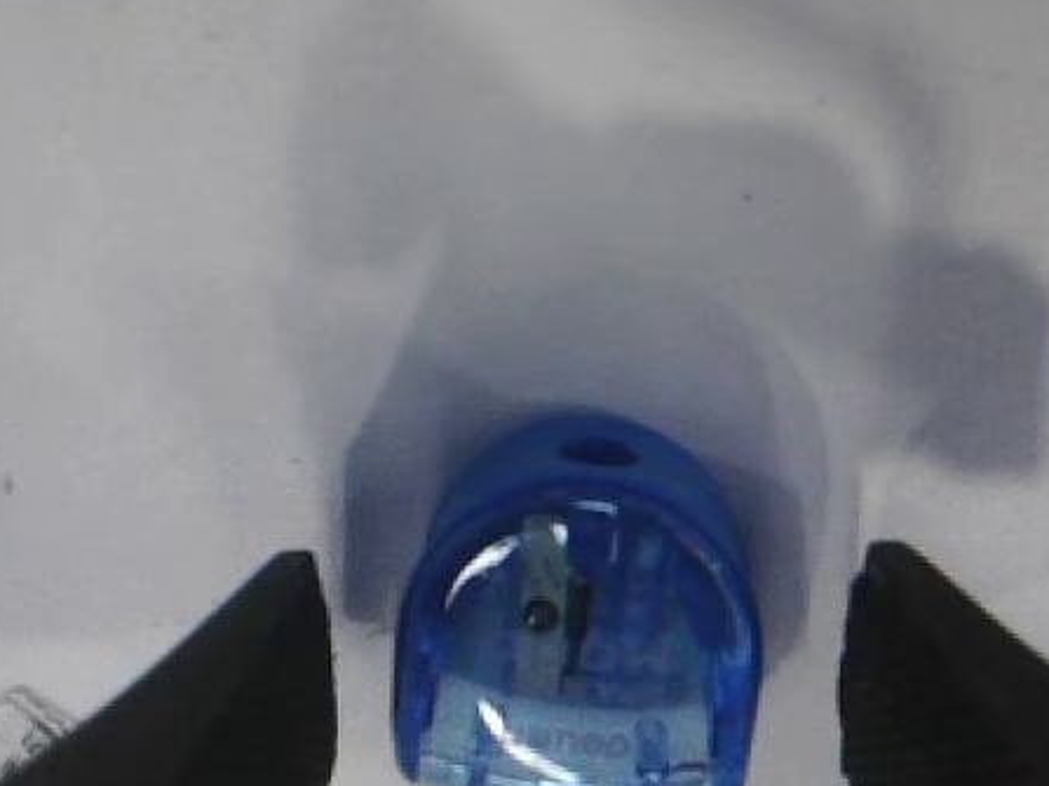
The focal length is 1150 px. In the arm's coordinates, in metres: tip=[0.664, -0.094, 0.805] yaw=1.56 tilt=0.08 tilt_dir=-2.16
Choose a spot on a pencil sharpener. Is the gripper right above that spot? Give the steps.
Pencil sharpener: at (578, 618)
Spot straight below the gripper: (580, 578)
Gap right in the image: about 0.000 m
Gap up in the image: about 0.001 m
Image right, in the arm's axes = (cos(yaw), sin(yaw)) = (cos(1.56), sin(1.56)) = (0.011, 1.000)
Image up, in the arm's axes = (-sin(yaw), cos(yaw)) = (-1.000, 0.011)
Move = gap right * image right + gap up * image up = 0.000 * (0.011, 1.000) + 0.001 * (-1.000, 0.011) = (-0.001, 0.000) m
Goal = tip + move = (0.664, -0.094) + (-0.001, 0.000) = (0.663, -0.094) m
Length of the move = sqrt((-0.001)^2 + 0.000^2) = 0.001 m
Lined up (within 0.02 m)? 0.001 < 0.02, so yes
